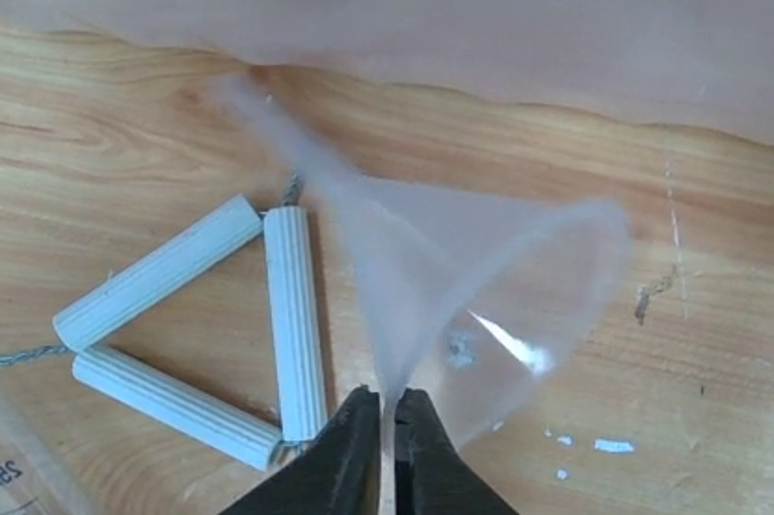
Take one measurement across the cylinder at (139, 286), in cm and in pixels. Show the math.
Actual span ~ 5.5 cm
Edge pixels: (62, 338), (253, 211)
Span in pixels = sqrt((253 - 62)**2 + (338 - 211)**2) = 229 px
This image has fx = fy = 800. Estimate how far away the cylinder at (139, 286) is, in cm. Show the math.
Depth = focal length * actual span / span in pixels = 800 * 5.5 / 229 = 19.2 cm
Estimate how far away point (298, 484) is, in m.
0.098
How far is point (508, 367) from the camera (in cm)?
18.6
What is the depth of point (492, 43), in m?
0.146
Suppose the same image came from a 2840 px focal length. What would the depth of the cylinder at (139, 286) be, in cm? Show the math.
Depth = focal length * actual span / span in pixels = 2840 * 5.5 / 229 = 68.2 cm
